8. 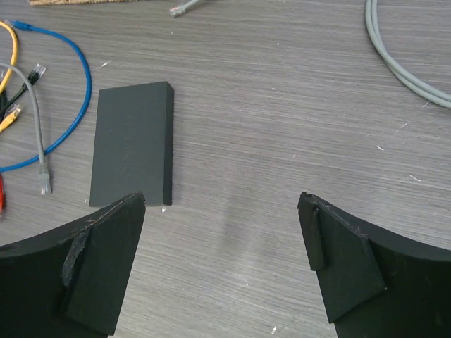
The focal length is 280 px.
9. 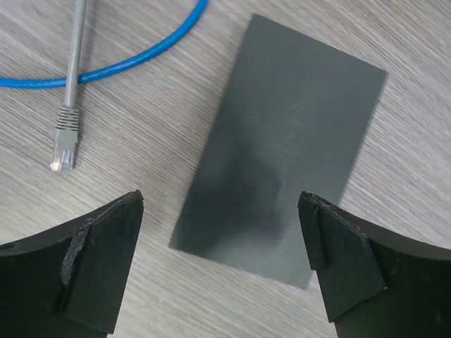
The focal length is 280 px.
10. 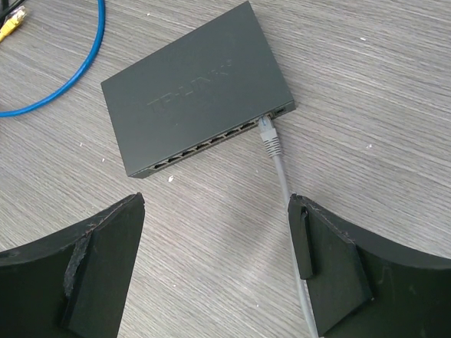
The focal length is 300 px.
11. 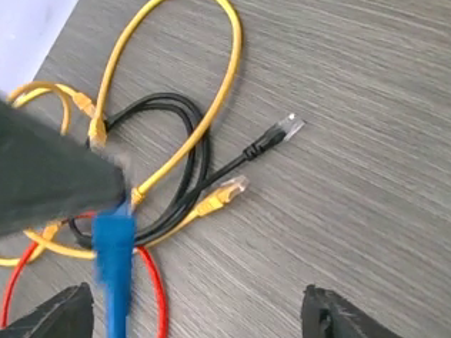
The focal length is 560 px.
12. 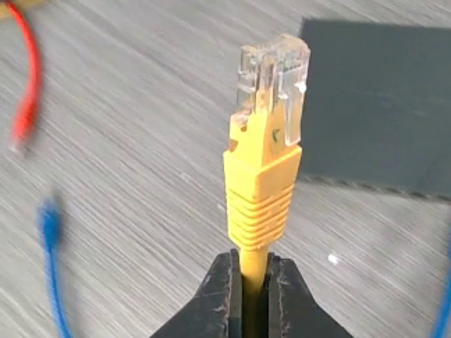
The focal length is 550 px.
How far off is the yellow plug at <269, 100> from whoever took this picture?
3.6 inches
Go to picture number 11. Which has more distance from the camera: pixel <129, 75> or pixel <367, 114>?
pixel <129, 75>
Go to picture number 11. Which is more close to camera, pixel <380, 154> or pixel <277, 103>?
pixel <380, 154>
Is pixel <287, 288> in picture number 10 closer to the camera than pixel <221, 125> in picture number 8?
yes
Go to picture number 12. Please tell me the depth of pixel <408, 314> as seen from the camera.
12.0 inches
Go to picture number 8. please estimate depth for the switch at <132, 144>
13.5 inches
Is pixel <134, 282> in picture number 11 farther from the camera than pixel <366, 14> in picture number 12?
yes
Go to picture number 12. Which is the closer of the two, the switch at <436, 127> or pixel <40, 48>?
the switch at <436, 127>
